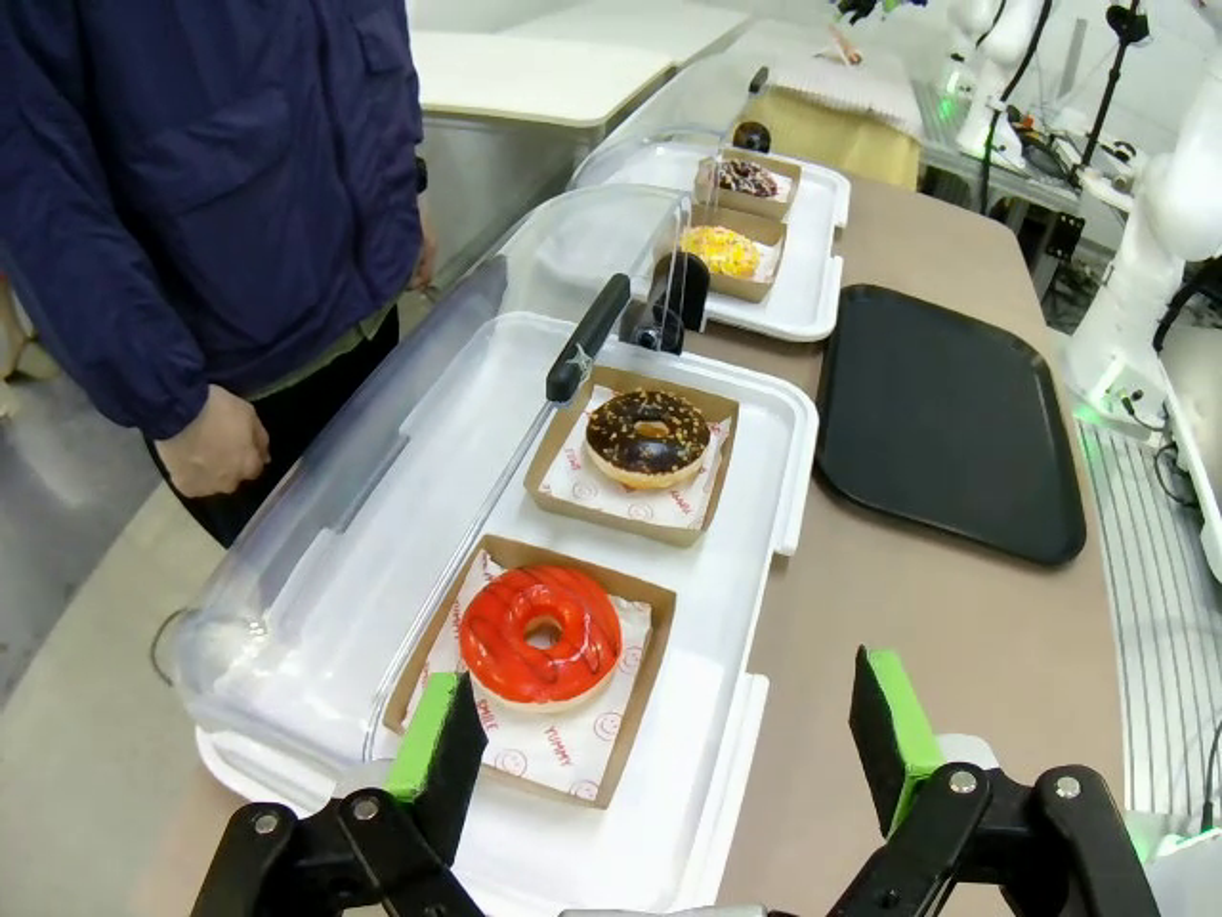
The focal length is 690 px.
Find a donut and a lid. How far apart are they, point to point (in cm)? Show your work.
Donut: at (527, 600), depth ~ 39.9 cm
Lid: at (298, 635), depth ~ 40.9 cm
Difference in the image plane ~ 15.6 cm
Depth difference = 40.9 - 39.9 = 1.0 cm
Straight-line distance = sqrt(difference in the image plane**2 + depth difference**2) = sqrt(15.6**2 + 1.0**2) = 15.6 cm
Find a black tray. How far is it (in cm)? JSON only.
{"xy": [944, 438], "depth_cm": 58.8}
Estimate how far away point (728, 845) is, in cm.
32.0
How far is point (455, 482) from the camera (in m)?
0.510
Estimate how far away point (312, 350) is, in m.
0.618
